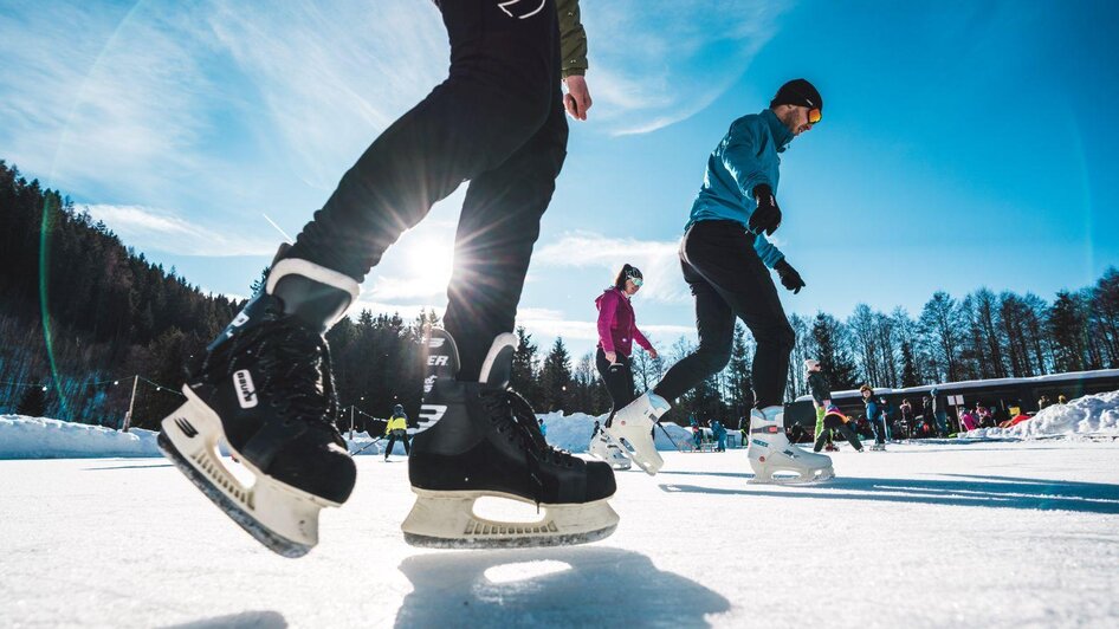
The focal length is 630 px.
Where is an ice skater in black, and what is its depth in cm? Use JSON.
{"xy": [737, 274], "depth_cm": 210.2}
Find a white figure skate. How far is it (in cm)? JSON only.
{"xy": [782, 453], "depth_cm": 197.5}
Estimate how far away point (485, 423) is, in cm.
93.9
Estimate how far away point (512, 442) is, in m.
0.937
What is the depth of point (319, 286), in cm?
84.7
